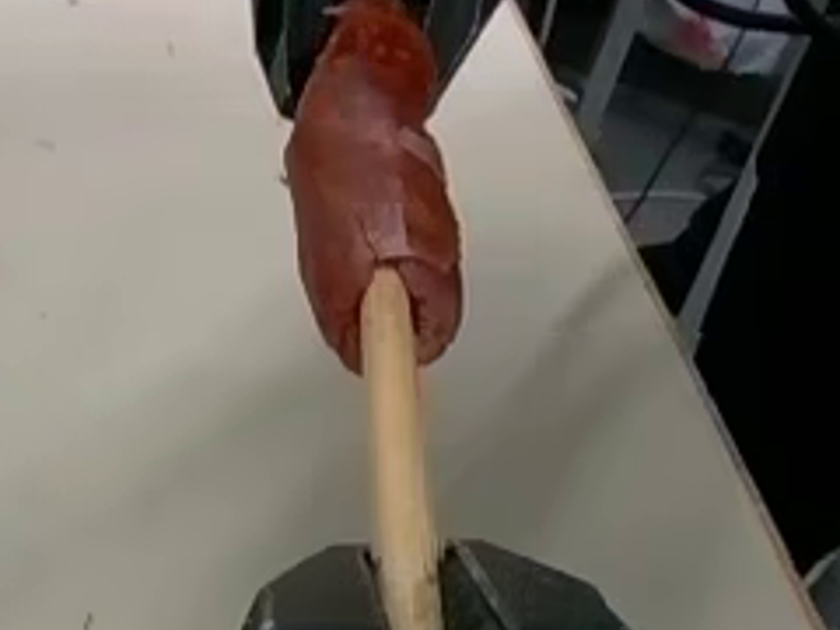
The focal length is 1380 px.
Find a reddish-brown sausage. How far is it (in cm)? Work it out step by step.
Location: (369, 194)
Opposite edges: (288, 181), (438, 162)
Apparent span = sqrt((438 - 288)^2 + (181 - 162)^2) = 151 px
Real span ≈ 1.8 cm
Distance = focal length * real span / apparent span = 1380 * 1.8 / 151 = 16.5 cm
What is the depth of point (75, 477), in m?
0.279
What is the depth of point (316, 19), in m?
0.192
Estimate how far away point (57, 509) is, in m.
0.270
